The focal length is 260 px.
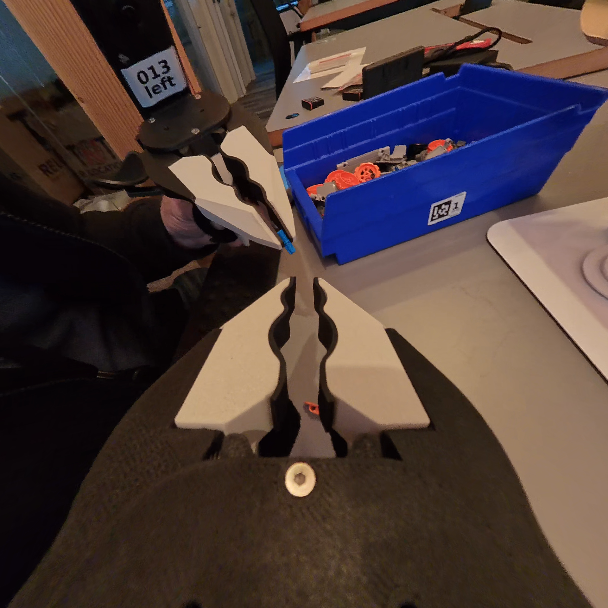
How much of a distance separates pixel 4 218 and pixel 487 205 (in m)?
0.46

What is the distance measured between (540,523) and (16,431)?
13.49 inches

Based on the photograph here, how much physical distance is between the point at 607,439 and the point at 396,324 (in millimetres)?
154

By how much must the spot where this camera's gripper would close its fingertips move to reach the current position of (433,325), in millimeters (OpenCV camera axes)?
(124, 35, 93)

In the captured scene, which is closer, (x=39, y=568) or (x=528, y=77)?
(x=39, y=568)

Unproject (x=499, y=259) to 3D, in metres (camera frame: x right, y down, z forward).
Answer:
(0.210, -0.048, 0.273)

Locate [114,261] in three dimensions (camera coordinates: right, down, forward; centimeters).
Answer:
(-18.8, -4.3, 25.3)

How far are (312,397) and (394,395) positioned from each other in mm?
171

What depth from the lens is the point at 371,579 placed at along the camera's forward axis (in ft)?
0.13

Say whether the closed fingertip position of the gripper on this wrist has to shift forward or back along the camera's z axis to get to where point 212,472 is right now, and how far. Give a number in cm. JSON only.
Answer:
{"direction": "back", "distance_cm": 10.2}

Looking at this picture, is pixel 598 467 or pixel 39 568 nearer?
pixel 39 568

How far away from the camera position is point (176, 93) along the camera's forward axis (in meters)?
0.20

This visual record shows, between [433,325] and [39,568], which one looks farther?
[433,325]

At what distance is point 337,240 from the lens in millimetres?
285

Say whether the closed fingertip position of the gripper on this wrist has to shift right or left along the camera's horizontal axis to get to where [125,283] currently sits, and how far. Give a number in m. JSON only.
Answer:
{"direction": "left", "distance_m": 0.190}

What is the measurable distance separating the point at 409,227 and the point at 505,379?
18.2 cm

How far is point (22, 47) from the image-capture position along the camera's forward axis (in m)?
1.95

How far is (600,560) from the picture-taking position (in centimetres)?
13.9

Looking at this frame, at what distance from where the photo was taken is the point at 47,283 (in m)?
0.22

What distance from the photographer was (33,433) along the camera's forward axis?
0.18 m

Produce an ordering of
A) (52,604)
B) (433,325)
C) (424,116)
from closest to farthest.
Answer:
(52,604), (433,325), (424,116)

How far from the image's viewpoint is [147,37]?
0.524 feet

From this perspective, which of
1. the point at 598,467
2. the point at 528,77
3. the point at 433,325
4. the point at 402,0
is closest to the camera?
the point at 598,467

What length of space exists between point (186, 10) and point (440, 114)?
438.5 cm

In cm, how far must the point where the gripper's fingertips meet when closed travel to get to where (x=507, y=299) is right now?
21.3

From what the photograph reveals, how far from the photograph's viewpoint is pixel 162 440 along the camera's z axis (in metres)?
0.06

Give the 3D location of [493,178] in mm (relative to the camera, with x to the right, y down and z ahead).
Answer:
(205, -136, 275)
